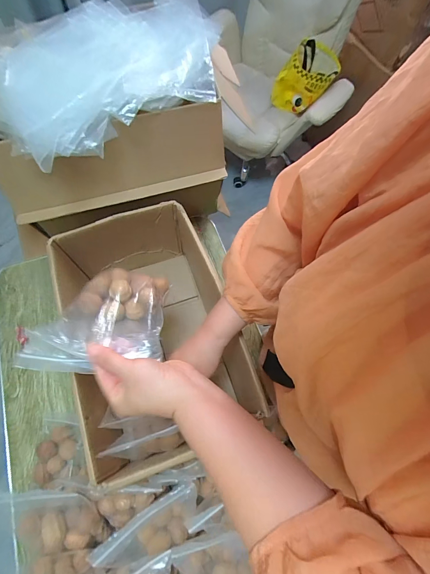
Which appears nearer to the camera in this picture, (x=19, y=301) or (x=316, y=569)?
(x=316, y=569)

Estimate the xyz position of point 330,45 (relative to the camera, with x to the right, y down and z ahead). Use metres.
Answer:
(0.489, -1.019, 1.257)

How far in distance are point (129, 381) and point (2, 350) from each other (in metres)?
0.46

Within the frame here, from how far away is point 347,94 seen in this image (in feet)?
4.27

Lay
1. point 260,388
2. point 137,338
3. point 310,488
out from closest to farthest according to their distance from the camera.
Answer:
point 310,488 < point 137,338 < point 260,388

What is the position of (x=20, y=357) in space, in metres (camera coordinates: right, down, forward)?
(-0.218, 0.079, 0.314)

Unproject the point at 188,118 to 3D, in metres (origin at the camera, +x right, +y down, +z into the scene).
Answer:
(-0.047, -0.291, 0.508)

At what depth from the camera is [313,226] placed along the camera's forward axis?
0.846 feet

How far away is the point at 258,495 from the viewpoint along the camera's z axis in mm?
220

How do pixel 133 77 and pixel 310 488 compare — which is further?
pixel 133 77

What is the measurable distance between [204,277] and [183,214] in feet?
0.51

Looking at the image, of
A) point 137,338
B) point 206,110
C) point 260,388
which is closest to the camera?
point 137,338

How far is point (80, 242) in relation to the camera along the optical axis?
1.710 feet

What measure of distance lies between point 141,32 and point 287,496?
0.66 m

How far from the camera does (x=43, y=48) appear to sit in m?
0.45

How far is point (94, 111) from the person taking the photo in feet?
1.41

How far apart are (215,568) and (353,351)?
43.7cm

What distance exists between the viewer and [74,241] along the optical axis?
0.51m

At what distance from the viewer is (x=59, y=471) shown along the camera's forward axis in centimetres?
48.9

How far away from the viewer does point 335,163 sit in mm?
221

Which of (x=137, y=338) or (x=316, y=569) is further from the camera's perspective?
(x=137, y=338)

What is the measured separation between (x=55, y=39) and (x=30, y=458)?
0.71m

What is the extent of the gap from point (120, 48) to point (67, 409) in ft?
2.06
